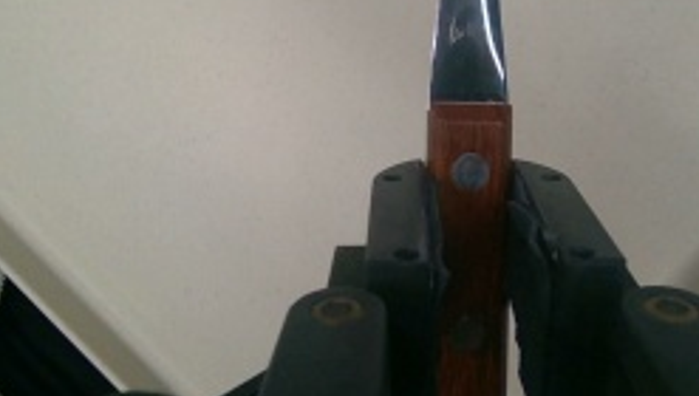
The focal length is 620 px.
Measure the straight-line distance from the spot at pixel [632, 213] to the brown wooden handle at [468, 261]. Report lengths in inches. Reply in plain English. Looks like 3.8 inches.
Give me the depth of the brown wooden handle at [468, 261]. Report lengths in inches. Reply in plain English. The camera is 3.7 inches from the brown wooden handle at [468, 261].
From where this photo was taken, how far away is the spot at pixel [400, 182], in inches? Reply in plain English. Maybe 3.7 inches.
Compute the depth of the spot at pixel [281, 140] in camera coordinates. Report lengths in inches. Reply in plain English. The camera is 8.0 inches from the spot at pixel [281, 140].
